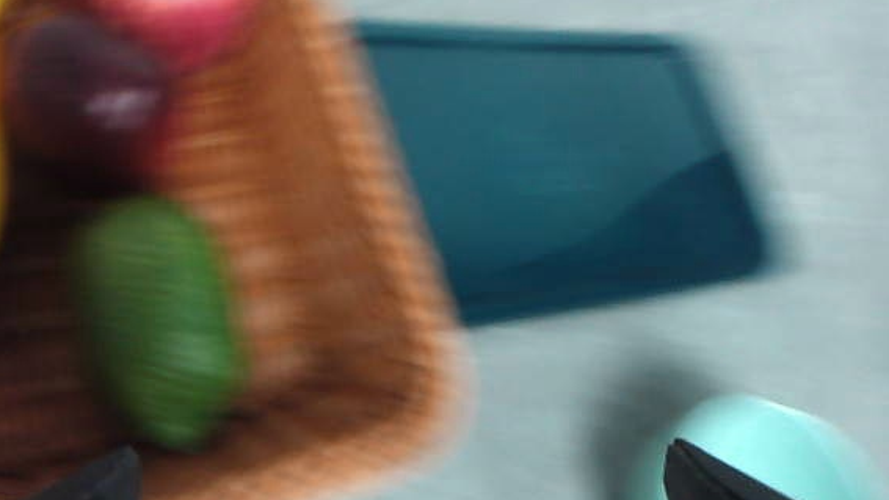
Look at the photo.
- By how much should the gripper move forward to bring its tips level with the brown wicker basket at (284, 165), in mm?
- Roughly 193mm
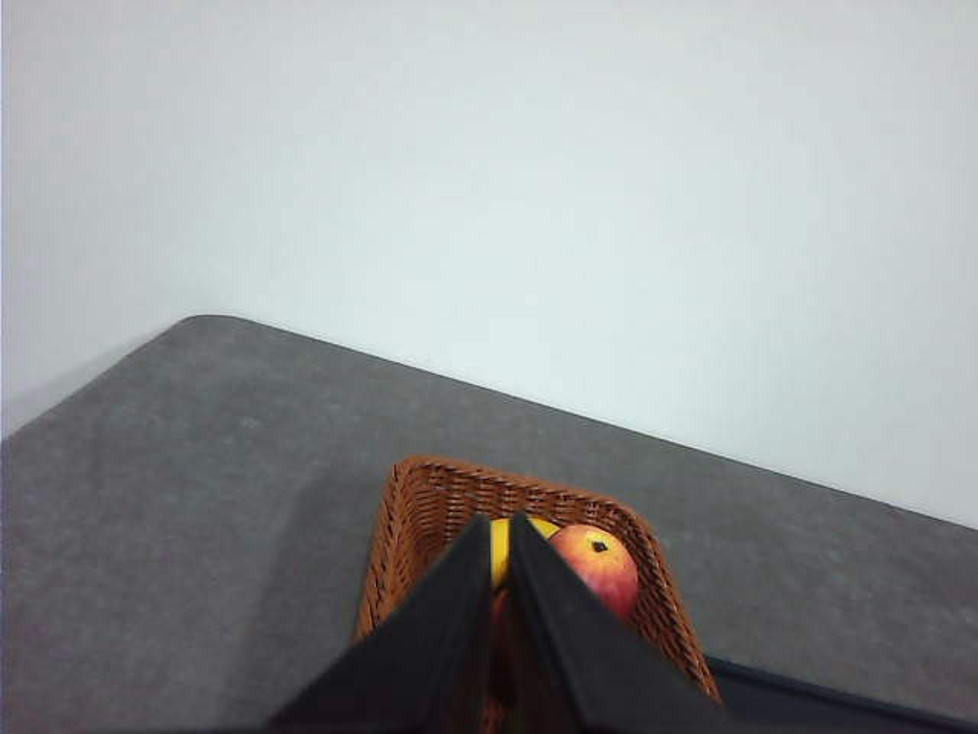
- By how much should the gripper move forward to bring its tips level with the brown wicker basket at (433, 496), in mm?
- Roughly 330mm
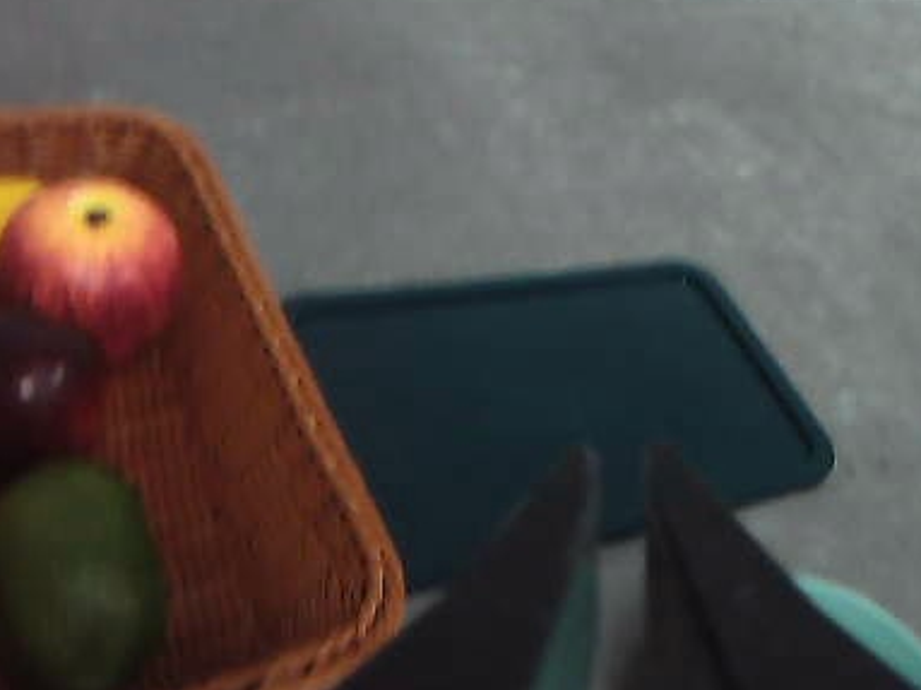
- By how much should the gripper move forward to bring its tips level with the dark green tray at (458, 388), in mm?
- Roughly 360mm
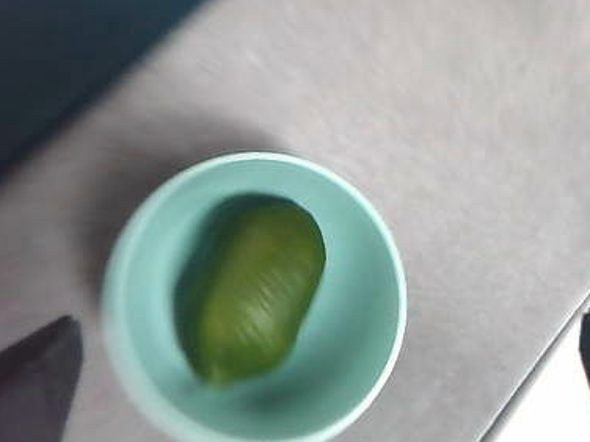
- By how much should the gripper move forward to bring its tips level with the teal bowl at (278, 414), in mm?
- Roughly 135mm
